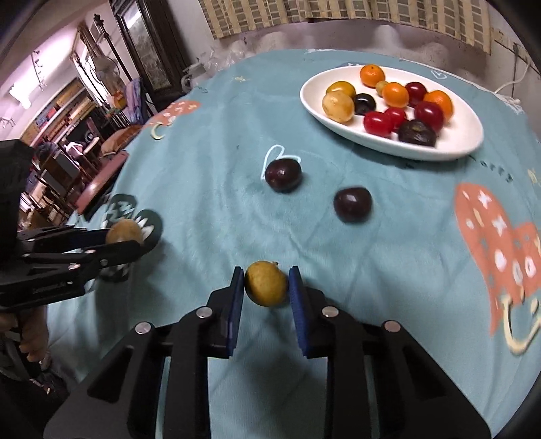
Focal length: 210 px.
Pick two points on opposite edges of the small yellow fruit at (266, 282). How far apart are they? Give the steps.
True size ≈ 2.8 cm
Endpoints: (266, 261), (266, 307)
Size in pixels = 307 - 261 = 46 px
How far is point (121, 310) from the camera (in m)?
0.162
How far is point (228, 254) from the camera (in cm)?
16.9
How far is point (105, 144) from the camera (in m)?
1.472
